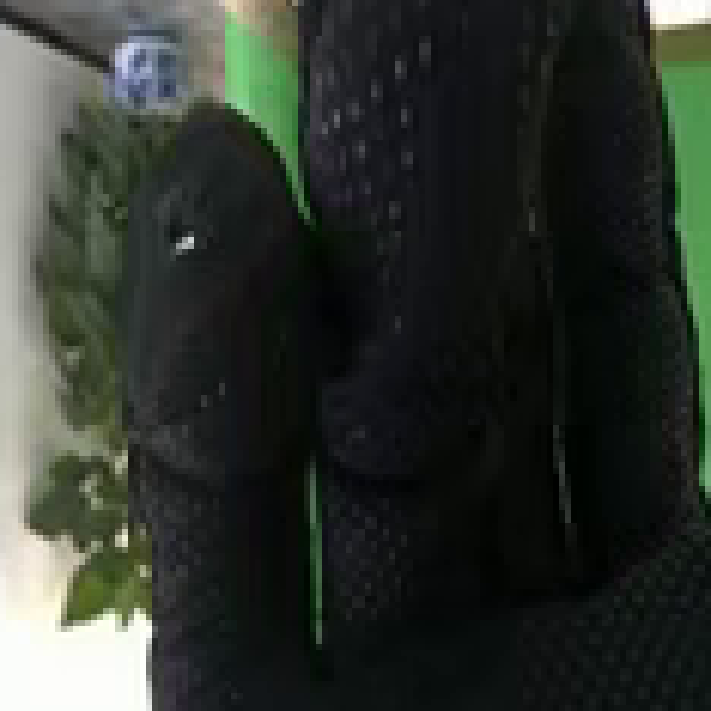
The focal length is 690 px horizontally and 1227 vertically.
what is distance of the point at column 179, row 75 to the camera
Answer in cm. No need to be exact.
255 centimeters
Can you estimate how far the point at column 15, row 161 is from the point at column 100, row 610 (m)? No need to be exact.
0.99 meters
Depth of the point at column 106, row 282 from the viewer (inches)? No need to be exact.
103 inches
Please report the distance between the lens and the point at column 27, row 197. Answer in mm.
2595 millimeters
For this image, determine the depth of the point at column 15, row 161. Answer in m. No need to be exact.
2.56 meters
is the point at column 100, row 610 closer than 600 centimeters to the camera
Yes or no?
yes
